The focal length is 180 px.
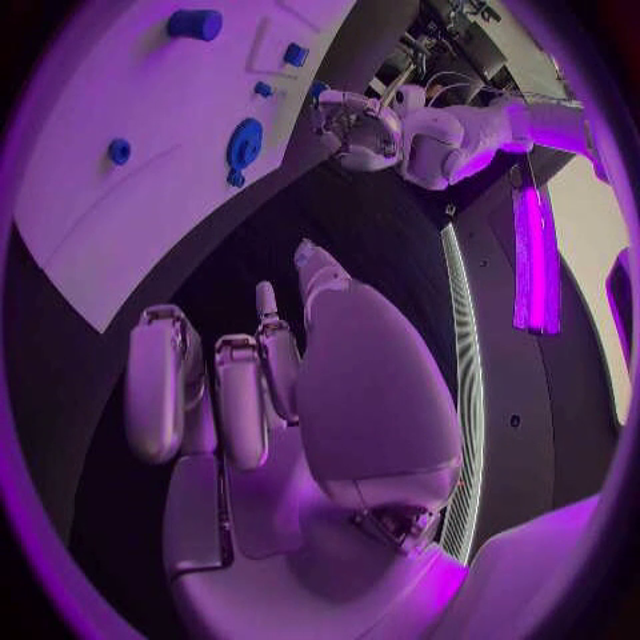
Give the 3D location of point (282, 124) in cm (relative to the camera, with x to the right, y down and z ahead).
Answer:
(-5.4, -25.8, 22.8)

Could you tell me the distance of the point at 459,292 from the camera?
1.413 m

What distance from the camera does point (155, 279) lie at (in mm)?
179

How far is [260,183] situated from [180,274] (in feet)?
0.695

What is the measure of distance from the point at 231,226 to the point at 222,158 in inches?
6.19

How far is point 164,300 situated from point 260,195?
266 millimetres

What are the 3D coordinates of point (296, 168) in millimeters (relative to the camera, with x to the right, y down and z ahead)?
(-50, -340, 438)

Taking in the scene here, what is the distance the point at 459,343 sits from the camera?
120.0 cm

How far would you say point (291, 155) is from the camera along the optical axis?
13.84 inches

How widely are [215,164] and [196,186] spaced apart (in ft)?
0.103

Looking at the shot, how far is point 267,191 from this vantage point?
374 mm

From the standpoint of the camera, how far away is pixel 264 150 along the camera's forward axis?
24.1 centimetres

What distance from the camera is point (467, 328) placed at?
3.928 feet

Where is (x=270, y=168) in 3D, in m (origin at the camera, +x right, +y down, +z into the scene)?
(-0.088, -0.238, 0.301)

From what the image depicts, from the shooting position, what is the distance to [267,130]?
20.9cm

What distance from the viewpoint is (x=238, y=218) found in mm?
327
